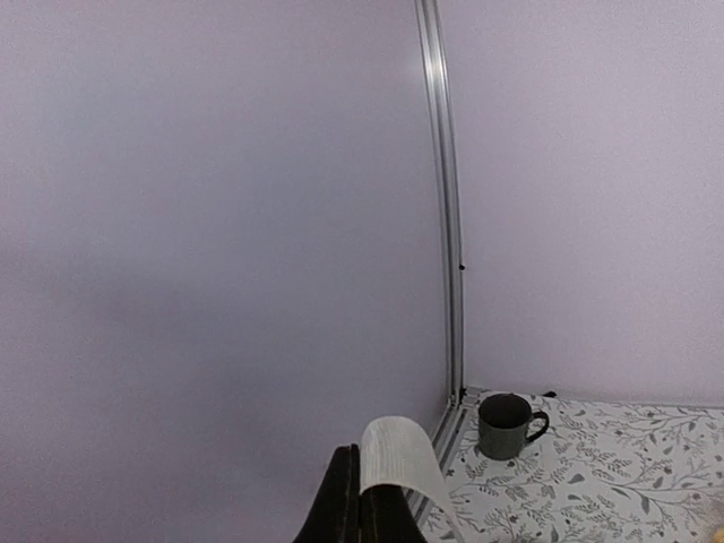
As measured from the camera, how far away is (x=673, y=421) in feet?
1.726

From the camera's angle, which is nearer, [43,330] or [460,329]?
[43,330]

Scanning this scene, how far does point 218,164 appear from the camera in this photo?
0.254 meters

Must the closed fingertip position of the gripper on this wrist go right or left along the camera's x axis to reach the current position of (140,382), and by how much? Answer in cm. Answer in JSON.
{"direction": "left", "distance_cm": 13.5}

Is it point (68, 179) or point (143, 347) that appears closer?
point (68, 179)

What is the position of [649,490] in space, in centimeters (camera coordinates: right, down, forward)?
(46.4, 35.7, 41.9)

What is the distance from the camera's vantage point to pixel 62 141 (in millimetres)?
155

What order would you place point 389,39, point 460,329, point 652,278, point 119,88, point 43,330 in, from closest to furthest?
point 43,330, point 119,88, point 389,39, point 652,278, point 460,329

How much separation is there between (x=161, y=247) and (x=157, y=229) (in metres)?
0.012

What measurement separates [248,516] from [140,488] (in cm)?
12.3

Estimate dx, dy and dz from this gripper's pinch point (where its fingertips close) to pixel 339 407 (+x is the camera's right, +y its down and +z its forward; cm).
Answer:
(-2.1, 10.8, 32.1)

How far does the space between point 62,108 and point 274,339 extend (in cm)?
23.7

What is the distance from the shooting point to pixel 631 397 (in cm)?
61.9

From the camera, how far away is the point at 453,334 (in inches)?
29.58

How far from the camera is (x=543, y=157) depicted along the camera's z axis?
576 mm

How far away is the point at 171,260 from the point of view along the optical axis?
0.226 metres

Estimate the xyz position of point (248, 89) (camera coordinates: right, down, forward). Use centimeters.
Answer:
(-8.6, -13.7, 27.0)

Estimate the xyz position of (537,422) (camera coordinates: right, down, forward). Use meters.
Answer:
(0.339, 0.296, 0.636)

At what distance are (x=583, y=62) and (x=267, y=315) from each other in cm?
59.4

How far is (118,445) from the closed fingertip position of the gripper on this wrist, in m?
0.184

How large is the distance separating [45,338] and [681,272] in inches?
31.86

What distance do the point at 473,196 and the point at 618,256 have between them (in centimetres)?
28.3

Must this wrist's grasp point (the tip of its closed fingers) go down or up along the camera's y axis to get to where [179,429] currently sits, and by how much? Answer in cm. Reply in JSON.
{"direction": "down", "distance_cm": 6.0}

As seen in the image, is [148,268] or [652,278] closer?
[148,268]

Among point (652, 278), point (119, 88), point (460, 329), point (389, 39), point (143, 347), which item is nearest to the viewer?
point (119, 88)

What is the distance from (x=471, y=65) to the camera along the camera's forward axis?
57.5 cm

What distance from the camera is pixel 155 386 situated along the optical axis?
21.5 centimetres
